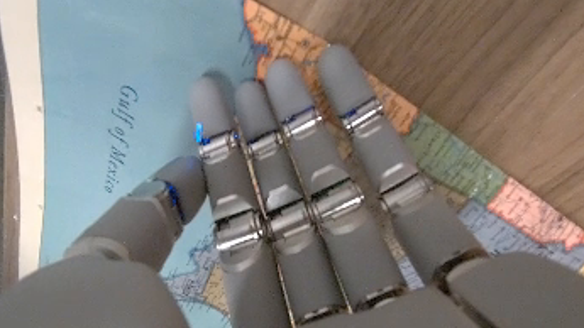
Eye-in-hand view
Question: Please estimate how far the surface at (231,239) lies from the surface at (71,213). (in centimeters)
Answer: 13.6 cm

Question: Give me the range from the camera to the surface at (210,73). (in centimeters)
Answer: 14.8 cm

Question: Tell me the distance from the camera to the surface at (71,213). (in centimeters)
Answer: 19.3 cm

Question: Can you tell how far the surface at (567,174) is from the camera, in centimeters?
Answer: 15.3 cm

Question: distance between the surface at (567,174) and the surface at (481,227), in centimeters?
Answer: 3.5 cm

